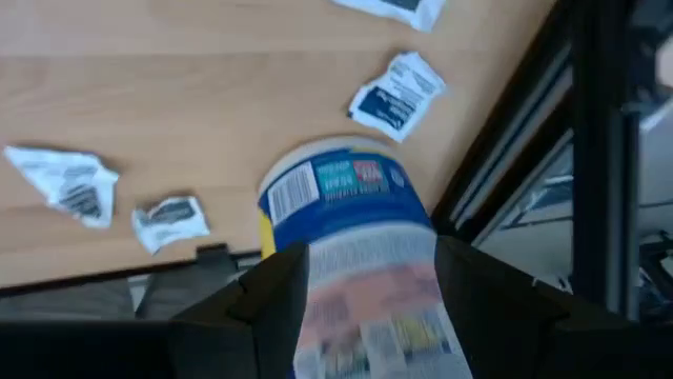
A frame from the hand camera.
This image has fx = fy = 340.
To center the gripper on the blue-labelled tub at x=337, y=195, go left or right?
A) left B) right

A)

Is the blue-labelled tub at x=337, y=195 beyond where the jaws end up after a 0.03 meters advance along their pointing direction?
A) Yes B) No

A)

